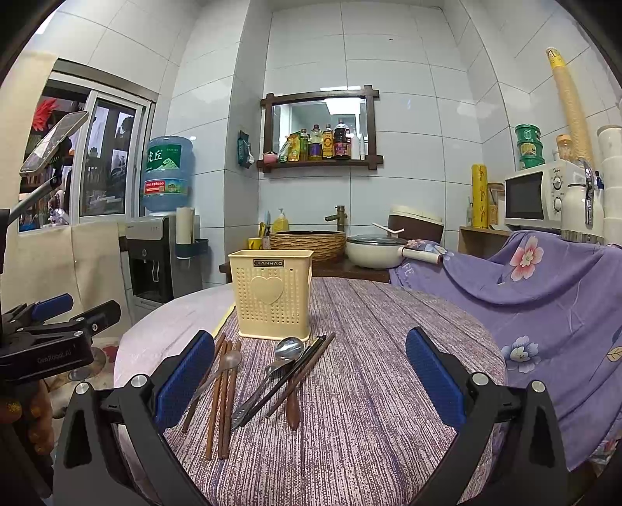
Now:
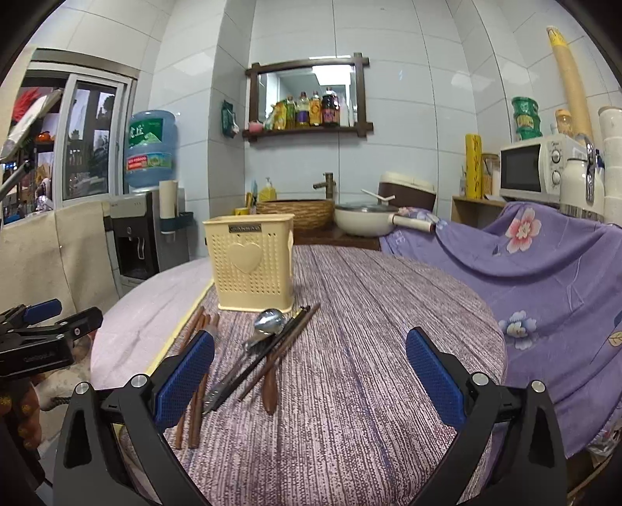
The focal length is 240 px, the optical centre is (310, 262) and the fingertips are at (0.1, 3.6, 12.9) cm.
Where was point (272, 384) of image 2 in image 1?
[294, 404]
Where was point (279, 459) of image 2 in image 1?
[303, 467]
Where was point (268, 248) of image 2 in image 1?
[289, 282]
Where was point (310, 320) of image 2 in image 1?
[326, 348]
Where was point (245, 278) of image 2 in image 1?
[266, 309]
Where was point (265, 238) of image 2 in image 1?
[287, 273]
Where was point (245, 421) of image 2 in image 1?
[270, 435]
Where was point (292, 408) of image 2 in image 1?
[313, 425]
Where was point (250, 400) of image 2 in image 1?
[274, 417]
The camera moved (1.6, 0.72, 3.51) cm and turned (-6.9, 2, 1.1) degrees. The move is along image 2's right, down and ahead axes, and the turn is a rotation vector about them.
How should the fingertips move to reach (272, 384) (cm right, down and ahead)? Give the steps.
Same point in image 1: (294, 404)
Lens distortion: too large to triangulate
Estimated depth ≈ 21.9 cm
Right of the camera ≈ -3.9 cm
Down from the camera ≈ 12.4 cm
Offset = (right, down, depth) − fingertips = (-3.9, 12.4, 21.9) − (0.1, 3.6, 12.9) = (-4.0, 8.8, 9.0) cm
Between the fingers? no
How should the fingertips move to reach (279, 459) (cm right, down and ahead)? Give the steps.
Same point in image 1: (303, 467)
Lens distortion: too large to triangulate
Estimated depth ≈ 14.1 cm
Right of the camera ≈ -2.5 cm
Down from the camera ≈ 15.6 cm
Offset = (right, down, depth) − fingertips = (-2.5, 15.6, 14.1) − (0.1, 3.6, 12.9) = (-2.6, 12.0, 1.2) cm
Between the fingers? no
